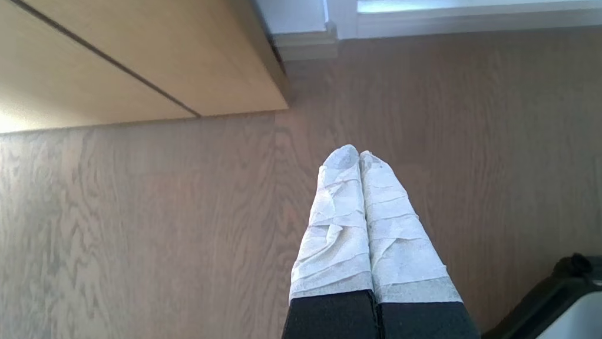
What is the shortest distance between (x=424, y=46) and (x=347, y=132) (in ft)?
0.668

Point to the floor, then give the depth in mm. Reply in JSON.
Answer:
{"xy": [118, 244], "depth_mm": 670}

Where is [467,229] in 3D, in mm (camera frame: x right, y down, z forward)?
(276, 98, 616)

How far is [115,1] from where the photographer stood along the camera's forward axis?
12.56 inches

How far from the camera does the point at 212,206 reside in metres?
0.661

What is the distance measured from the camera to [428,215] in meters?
0.627

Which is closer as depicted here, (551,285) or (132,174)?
(551,285)

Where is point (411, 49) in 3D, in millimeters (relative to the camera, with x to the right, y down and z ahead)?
(193, -209, 664)

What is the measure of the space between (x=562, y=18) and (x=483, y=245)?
39.7 cm

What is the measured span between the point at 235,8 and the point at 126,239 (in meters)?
0.477

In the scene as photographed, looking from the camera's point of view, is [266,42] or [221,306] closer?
[266,42]

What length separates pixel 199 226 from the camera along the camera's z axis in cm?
65.9

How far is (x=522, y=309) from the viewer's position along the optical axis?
558 millimetres

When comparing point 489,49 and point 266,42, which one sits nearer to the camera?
point 266,42

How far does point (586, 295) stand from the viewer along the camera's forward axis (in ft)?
1.575

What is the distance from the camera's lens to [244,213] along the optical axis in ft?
2.149

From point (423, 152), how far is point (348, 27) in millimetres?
242

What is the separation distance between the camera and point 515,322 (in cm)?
53.7
